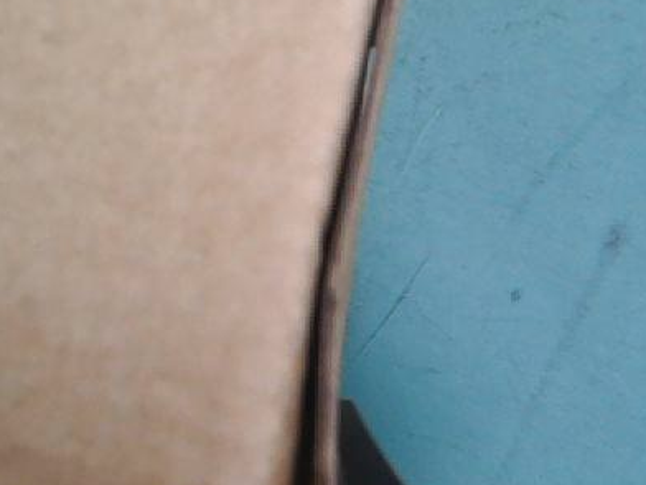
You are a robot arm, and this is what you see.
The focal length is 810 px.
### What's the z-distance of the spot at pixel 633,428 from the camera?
26.7 centimetres.

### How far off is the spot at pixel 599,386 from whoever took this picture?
About 26.9 centimetres from the camera.

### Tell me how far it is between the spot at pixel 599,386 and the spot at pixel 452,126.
Straight line: 9.8 centimetres.

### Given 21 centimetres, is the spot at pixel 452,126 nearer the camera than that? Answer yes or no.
No.

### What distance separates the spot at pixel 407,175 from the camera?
Roughly 27.8 centimetres.

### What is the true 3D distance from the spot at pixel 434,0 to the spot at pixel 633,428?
Best guess: 15.6 centimetres.

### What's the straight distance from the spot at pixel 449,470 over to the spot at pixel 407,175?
Roughly 9.8 centimetres.

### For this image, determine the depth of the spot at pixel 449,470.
26.5 centimetres from the camera.

